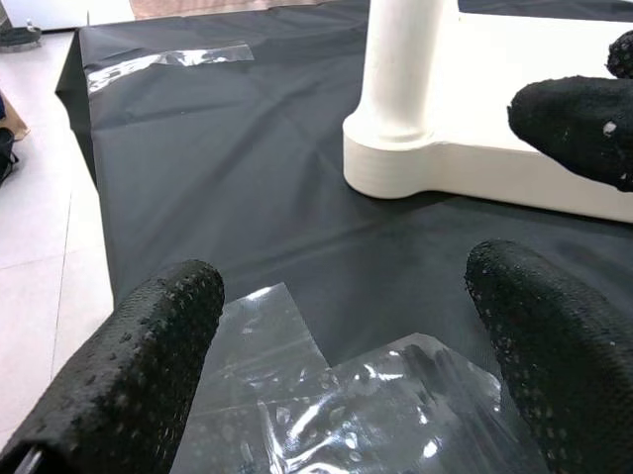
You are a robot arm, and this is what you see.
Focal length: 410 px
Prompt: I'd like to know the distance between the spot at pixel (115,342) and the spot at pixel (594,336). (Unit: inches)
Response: Around 2.9 inches

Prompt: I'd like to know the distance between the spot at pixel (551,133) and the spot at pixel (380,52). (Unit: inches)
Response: Around 4.0 inches

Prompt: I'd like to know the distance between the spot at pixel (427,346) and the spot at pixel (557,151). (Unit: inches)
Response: Around 3.2 inches

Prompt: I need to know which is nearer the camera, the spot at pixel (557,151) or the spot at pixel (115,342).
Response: The spot at pixel (115,342)

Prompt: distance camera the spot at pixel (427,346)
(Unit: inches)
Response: Around 6.1 inches

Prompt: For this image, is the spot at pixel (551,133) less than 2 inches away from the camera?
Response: No

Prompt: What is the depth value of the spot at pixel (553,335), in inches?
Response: Around 2.7 inches

